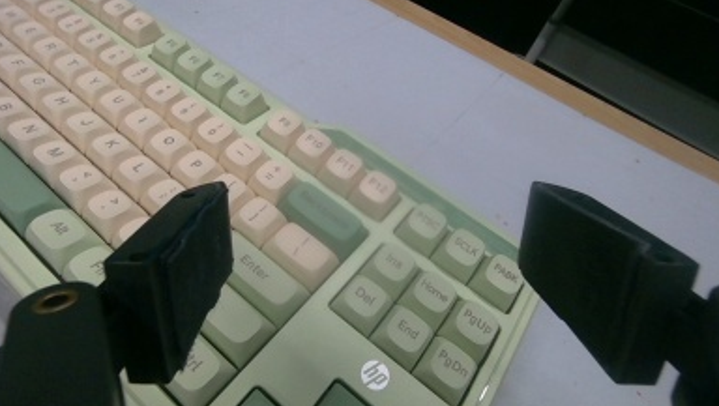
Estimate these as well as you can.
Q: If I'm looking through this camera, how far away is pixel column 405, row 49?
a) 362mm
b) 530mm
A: a)
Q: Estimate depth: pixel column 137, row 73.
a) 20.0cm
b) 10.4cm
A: a)
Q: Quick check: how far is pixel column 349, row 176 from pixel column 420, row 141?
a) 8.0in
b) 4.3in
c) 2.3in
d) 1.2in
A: b)
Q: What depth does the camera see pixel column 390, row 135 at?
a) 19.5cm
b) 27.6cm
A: b)
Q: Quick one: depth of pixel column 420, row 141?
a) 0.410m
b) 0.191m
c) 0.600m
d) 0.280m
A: d)
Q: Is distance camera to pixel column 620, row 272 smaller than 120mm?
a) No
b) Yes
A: b)
